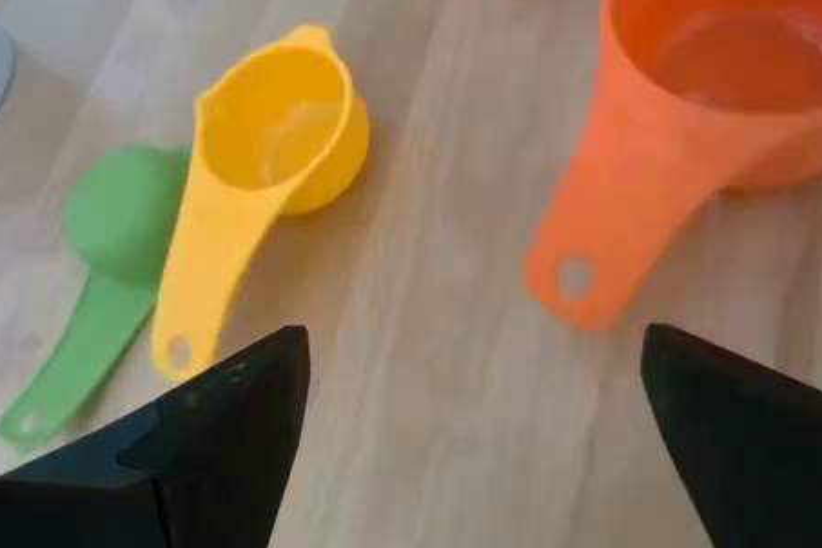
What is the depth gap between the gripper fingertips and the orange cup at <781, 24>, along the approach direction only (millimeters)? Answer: 112 millimeters
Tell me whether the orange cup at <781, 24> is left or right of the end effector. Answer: right
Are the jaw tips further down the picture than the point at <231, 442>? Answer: no
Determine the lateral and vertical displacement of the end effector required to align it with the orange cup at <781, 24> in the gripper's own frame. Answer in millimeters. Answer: right by 107 millimeters, up by 62 millimeters
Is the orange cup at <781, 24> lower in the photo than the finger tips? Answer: no
